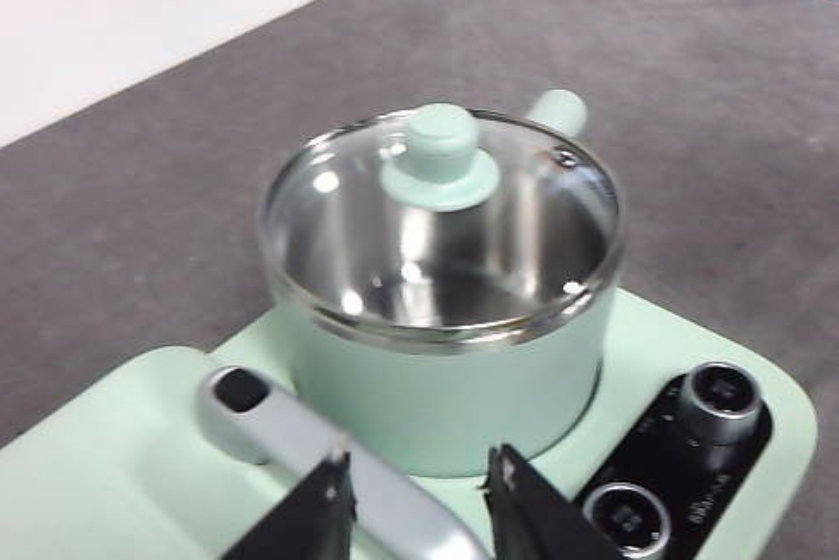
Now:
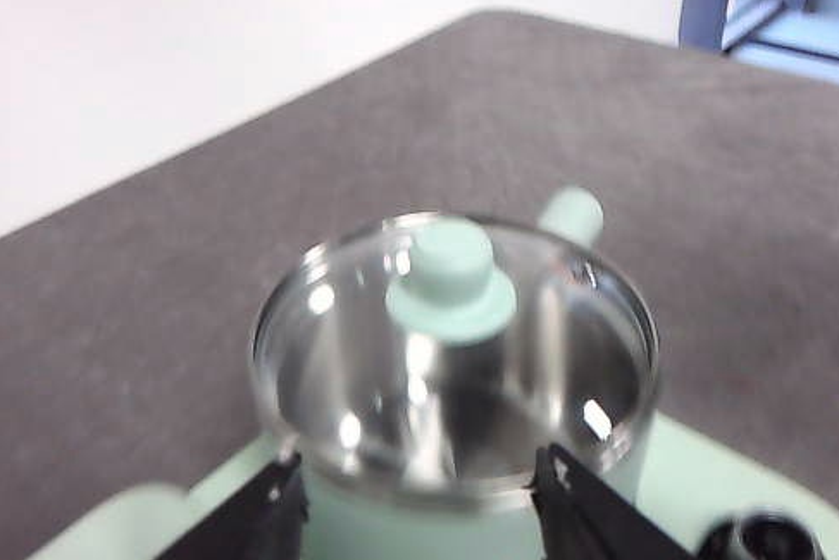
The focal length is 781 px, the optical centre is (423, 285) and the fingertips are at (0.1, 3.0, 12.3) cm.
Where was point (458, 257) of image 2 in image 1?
[447, 132]
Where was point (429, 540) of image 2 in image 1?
[421, 378]
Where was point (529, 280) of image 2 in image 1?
[511, 165]
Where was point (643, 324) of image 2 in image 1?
[612, 198]
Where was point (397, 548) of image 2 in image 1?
[394, 388]
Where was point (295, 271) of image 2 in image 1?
[300, 154]
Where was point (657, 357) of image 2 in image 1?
[623, 225]
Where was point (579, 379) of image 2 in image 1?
[552, 255]
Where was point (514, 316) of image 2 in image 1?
[496, 193]
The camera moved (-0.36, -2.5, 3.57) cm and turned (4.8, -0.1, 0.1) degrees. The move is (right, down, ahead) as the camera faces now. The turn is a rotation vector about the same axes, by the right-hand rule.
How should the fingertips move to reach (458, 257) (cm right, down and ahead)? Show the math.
In image 1: (447, 132)
Lens distortion: small
With the camera's turn undone = (447, 132) rotated by (-4.8, 0.1, -0.1) degrees = (448, 199)
Parallax in y = 199 - 257 = -58 px
Pixels from centre = 199 - 285 = -86 px
Depth = (focal length * move down - pixels from centre * move ahead) / parallax = (781 * (-2.5) - (-86) * 3.57) / (-58) = (-1952.5 - (-307.02)) / (-58) = -1645.48 / (-58) = 28.4 cm
Right of the camera = (x - centre x) * depth / focal length = (458 - 423) * 28.4 / 781 = 1.3 cm
Down from the camera = (y - centre y) * depth / focal length = (257 - 285) * 28.4 / 781 = -1.0 cm
From the fingertips = (right, down, depth) - fingertips = (1.3, -1.0, 28.4) - (0.1, 3.0, 12.3) = (1.2, -4.0, 16.1) cm
Would closing now pinch that exact spot? no
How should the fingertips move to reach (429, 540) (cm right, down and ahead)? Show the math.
In image 1: (421, 378)
Lens distortion: small
With the camera's turn undone = (421, 378) rotated by (-4.8, 0.1, -0.1) degrees = (423, 445)
Parallax in y = 445 - 540 = -95 px
Pixels from centre = 445 - 285 = 160 px
Depth = (focal length * move down - pixels from centre * move ahead) / parallax = (781 * (-2.5) - 160 * 3.57) / (-95) = (-1952.5 - 571.2) / (-95) = -2523.7 / (-95) = 26.6 cm
Right of the camera = (x - centre x) * depth / focal length = (429 - 423) * 26.6 / 781 = 0.2 cm
Down from the camera = (y - centre y) * depth / focal length = (540 - 285) * 26.6 / 781 = 8.7 cm
From the fingertips = (right, down, depth) - fingertips = (0.2, 8.7, 26.6) - (0.1, 3.0, 12.3) = (0.1, 5.7, 14.3) cm
Would closing now pinch that exact spot? no
